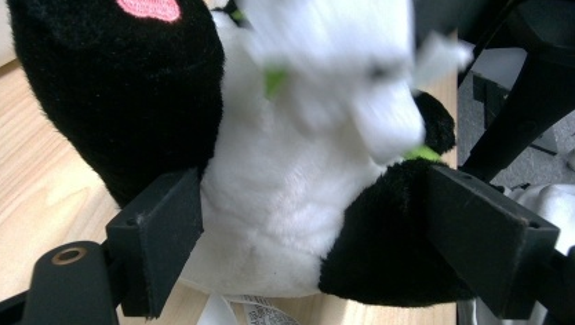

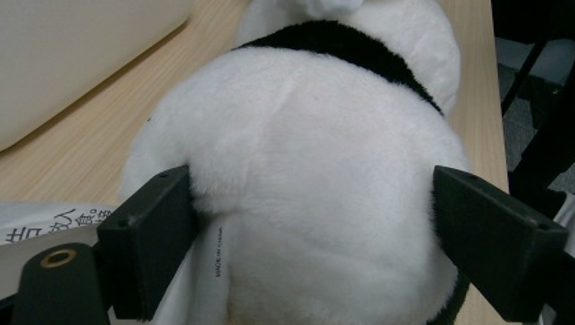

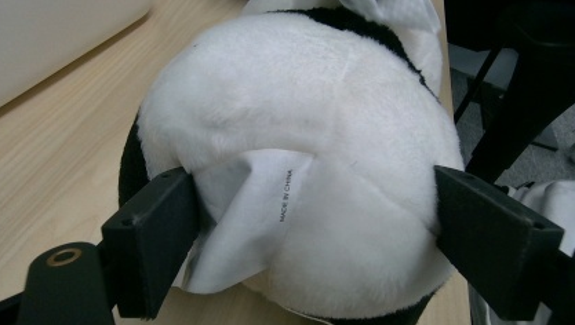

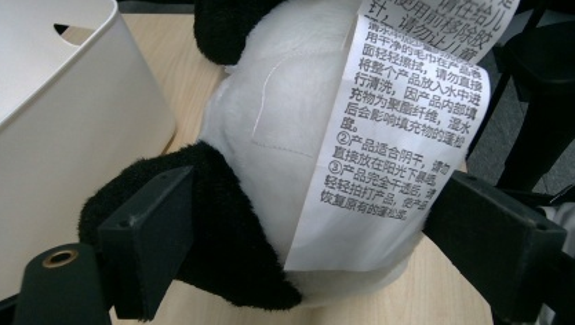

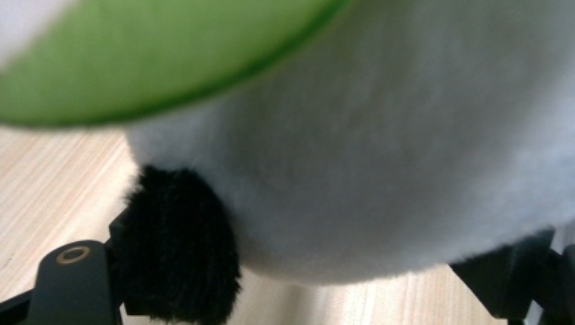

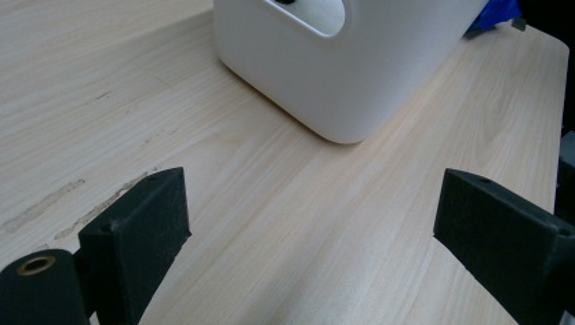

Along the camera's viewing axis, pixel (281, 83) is 23.7 cm out.
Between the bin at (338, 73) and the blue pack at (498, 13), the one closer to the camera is the bin.
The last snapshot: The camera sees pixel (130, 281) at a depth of 6.5 cm.
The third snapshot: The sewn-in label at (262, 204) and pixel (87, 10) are 25.5 cm apart.
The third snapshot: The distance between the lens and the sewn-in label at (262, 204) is 8.0 cm.
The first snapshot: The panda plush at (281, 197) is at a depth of 10.0 cm.
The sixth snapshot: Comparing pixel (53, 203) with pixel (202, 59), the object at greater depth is pixel (202, 59).
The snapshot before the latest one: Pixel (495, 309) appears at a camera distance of 7.6 cm.
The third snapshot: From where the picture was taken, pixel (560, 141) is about 122.4 cm away.
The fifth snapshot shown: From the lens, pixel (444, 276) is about 18.3 cm away.
